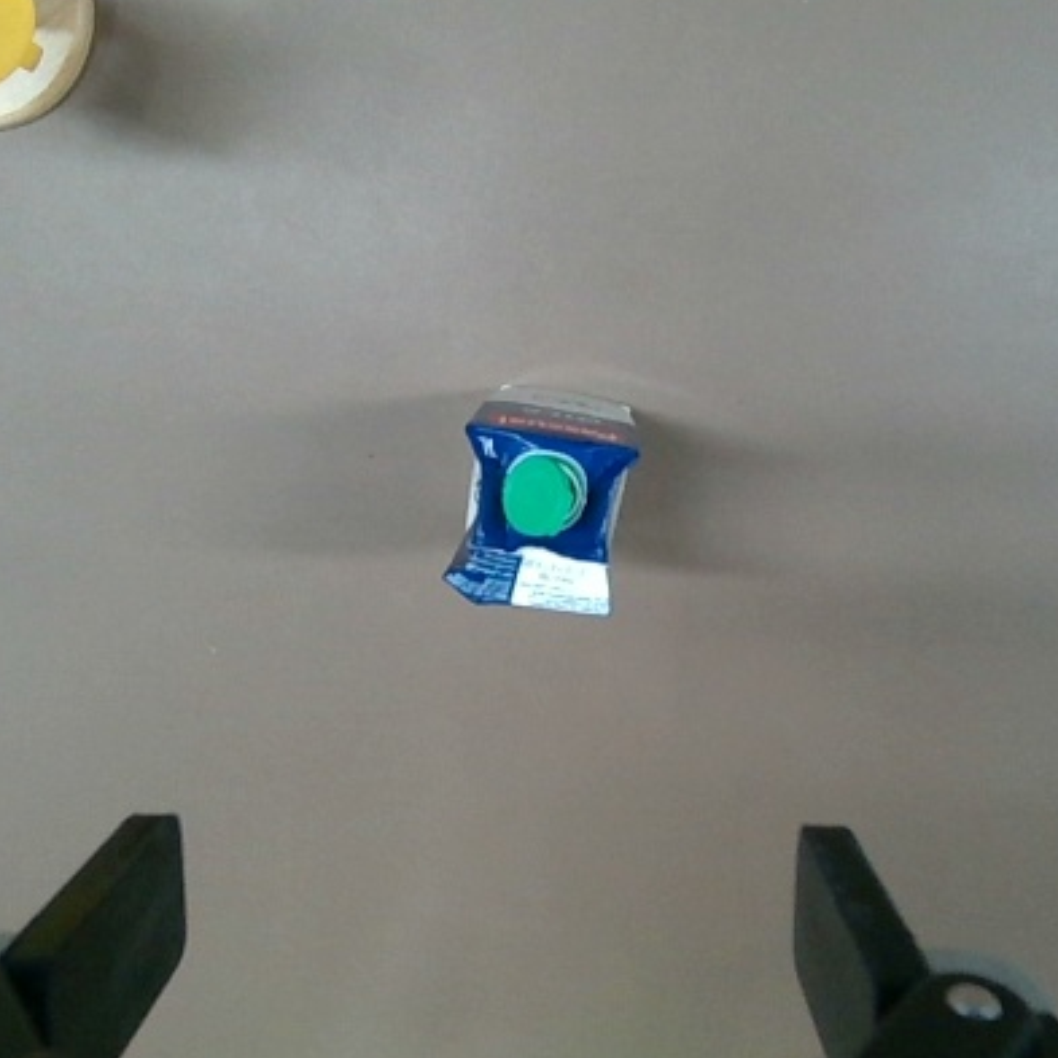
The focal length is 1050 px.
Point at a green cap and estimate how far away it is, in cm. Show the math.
Position in the image: (545, 483)
Edges: (543, 450), (543, 537)
Apparent size = 537 - 450 = 87 px
Real size ~ 3.3 cm
Depth = focal length * real size / apparent size = 1050 * 3.3 / 87 = 39.8 cm
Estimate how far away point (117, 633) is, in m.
0.636
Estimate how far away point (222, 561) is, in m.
0.626
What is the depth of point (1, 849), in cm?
66.3
